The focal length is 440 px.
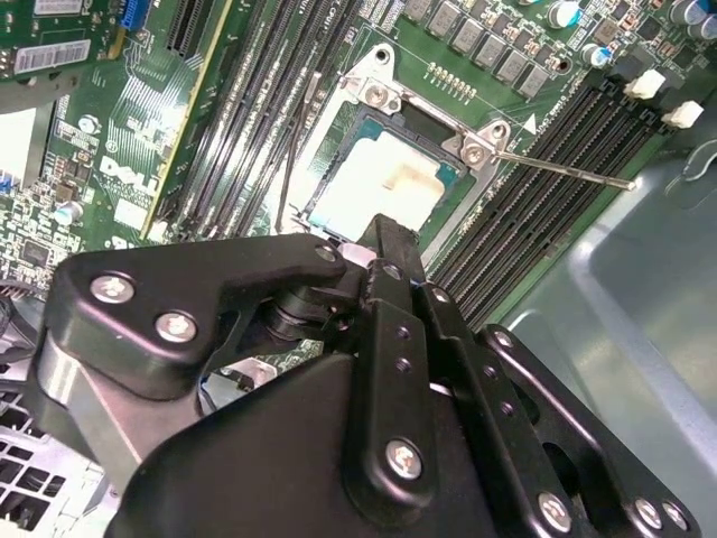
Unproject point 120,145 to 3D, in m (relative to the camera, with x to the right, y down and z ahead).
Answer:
(-0.102, -0.052, 0.190)

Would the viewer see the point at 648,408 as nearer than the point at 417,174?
Yes

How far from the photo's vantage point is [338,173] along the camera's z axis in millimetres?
186

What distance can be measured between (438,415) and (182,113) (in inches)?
6.30

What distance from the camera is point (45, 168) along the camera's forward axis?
0.20 meters

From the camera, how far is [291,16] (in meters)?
0.16

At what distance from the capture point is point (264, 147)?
0.19 metres

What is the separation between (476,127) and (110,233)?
176 mm

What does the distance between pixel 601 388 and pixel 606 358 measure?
12mm

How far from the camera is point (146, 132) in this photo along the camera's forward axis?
18.7 centimetres

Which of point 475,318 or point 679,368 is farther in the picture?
point 475,318

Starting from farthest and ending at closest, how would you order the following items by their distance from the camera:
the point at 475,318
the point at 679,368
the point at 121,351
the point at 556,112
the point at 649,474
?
the point at 475,318 > the point at 556,112 > the point at 679,368 > the point at 649,474 > the point at 121,351

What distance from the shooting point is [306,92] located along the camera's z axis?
0.18 m

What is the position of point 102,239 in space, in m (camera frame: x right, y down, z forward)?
(-0.123, -0.013, 0.213)

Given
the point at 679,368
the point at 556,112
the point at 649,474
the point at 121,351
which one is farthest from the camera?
the point at 556,112

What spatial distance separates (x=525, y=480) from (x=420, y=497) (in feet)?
0.07

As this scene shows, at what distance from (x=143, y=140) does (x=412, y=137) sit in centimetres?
11.4

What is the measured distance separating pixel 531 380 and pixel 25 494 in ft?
0.83

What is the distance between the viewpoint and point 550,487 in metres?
0.07

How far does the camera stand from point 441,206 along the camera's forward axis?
199 millimetres

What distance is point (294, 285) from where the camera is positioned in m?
0.10

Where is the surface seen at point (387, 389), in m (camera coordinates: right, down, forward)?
(0.005, 0.020, 0.073)

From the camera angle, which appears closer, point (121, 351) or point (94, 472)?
point (121, 351)
